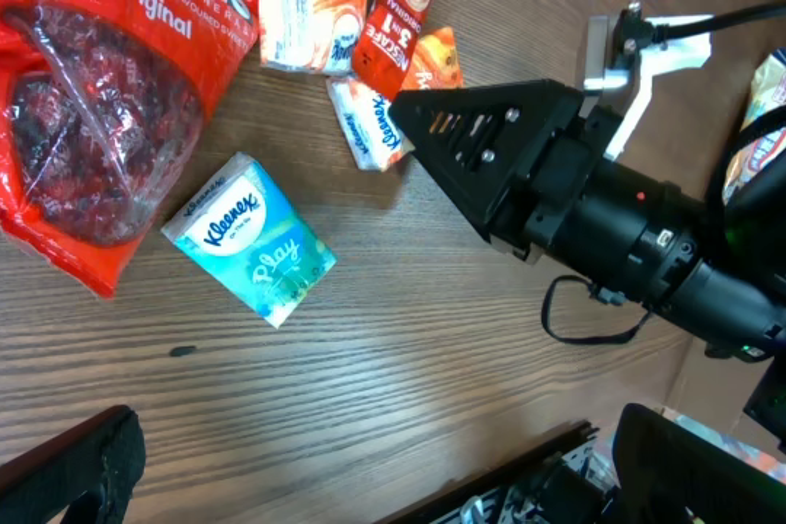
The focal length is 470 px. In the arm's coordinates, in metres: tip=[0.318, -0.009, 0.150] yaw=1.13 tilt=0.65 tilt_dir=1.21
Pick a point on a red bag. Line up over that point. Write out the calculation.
Red bag: pixel (73, 131)
Going straight down, the gripper lands at: (171, 232)
Error right in the picture ≈ -0.030 m
Error up in the picture ≈ 0.048 m
Picture right, in the arm's axes = (cos(yaw), sin(yaw)) = (cos(1.13), sin(1.13)) = (0.427, 0.904)
Picture up, in the arm's axes = (-sin(yaw), cos(yaw)) = (-0.904, 0.427)
Move = error right × picture right + error up × picture up = -0.030 × (0.427, 0.904) + 0.048 × (-0.904, 0.427) = (-0.056, -0.007) m
Target = tip + move = (0.318, -0.009) + (-0.056, -0.007) = (0.262, -0.016) m
Distance to move = √((-0.056)² + (-0.007)²) = 0.056 m
Already lined up (within 0.02 m)? 0.056 ≥ 0.02, so no
